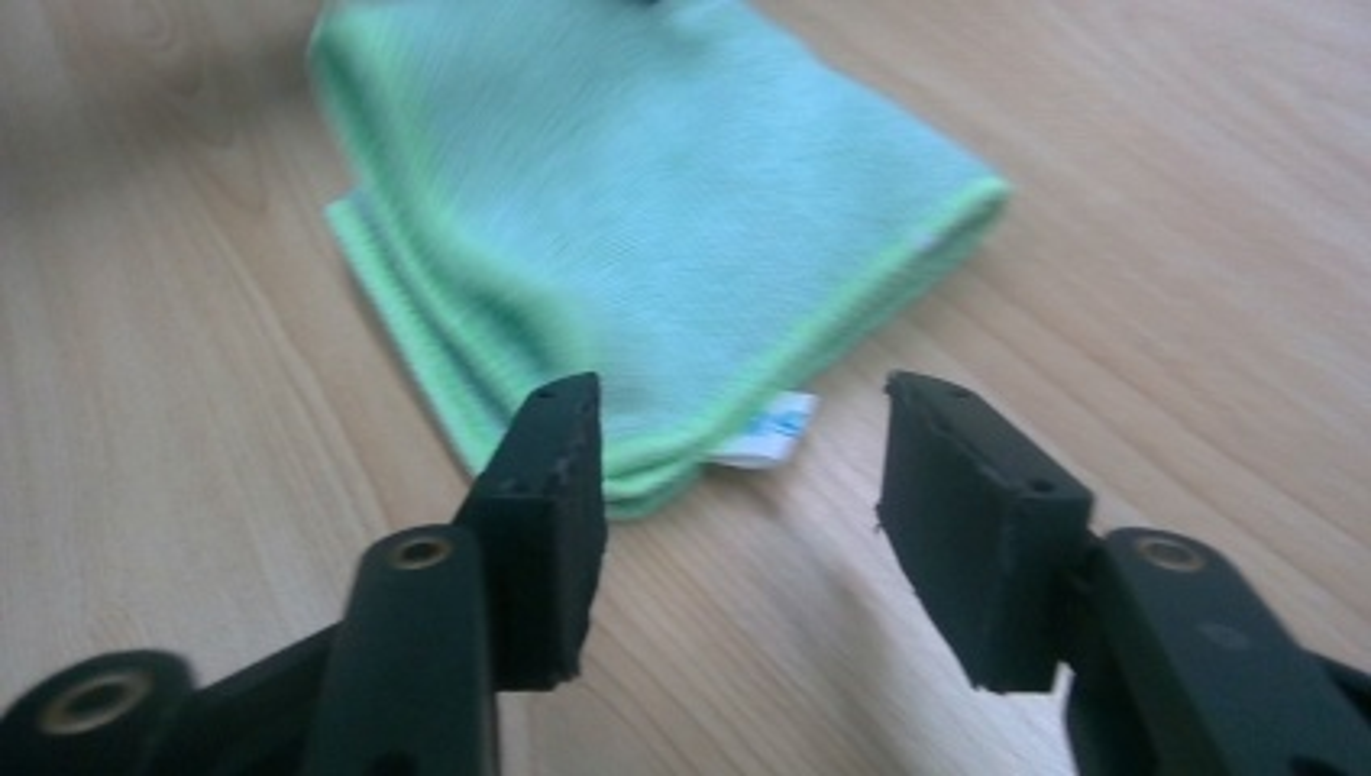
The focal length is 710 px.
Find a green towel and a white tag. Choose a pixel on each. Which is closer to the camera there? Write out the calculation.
Green towel: pixel (648, 211), depth ≈ 17.6 cm
White tag: pixel (758, 447), depth ≈ 14.8 cm
Comparison: 14.8 < 17.6
Answer: white tag
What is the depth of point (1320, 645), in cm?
12.2
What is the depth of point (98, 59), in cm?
27.9
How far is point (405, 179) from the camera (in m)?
0.191
